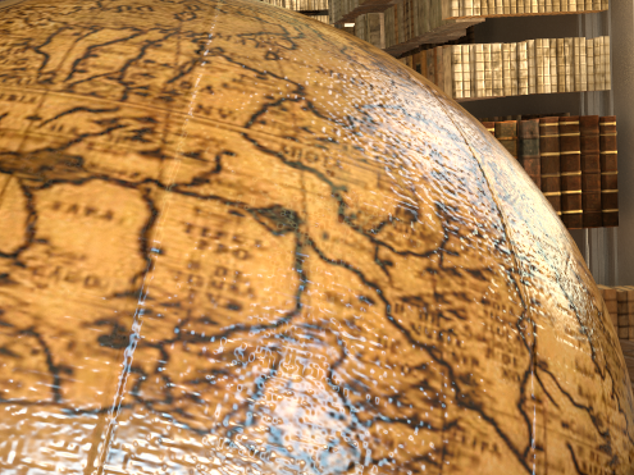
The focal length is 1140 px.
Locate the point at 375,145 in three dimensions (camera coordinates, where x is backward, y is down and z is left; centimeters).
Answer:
(-80, -6, -4)

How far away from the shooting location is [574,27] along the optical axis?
6.61 m

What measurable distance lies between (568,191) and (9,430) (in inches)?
219

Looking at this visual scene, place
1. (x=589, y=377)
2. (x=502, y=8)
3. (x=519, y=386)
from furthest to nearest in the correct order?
(x=502, y=8) → (x=589, y=377) → (x=519, y=386)

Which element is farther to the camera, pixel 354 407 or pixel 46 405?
pixel 354 407

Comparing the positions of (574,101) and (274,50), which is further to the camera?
(574,101)

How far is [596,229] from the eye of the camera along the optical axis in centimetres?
656

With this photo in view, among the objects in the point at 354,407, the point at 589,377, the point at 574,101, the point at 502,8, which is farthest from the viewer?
the point at 574,101

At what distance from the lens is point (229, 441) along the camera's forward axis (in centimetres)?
66

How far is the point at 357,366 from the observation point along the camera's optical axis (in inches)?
27.5

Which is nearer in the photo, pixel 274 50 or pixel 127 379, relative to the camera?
pixel 127 379

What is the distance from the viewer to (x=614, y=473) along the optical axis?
0.84 m

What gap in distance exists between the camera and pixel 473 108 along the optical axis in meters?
8.59

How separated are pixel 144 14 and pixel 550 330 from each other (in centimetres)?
38

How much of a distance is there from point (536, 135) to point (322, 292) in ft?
17.7

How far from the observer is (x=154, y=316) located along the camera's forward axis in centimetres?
67

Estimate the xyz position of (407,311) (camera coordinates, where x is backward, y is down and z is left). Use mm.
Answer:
(-729, 47, -57)

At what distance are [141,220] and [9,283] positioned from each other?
3.5 inches

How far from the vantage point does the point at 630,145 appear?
619cm

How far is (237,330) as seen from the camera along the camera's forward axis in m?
0.68

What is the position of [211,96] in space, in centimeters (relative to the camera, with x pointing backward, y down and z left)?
(-77, -10, 7)

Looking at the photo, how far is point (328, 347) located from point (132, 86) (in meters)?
0.23

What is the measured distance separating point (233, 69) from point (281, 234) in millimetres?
152
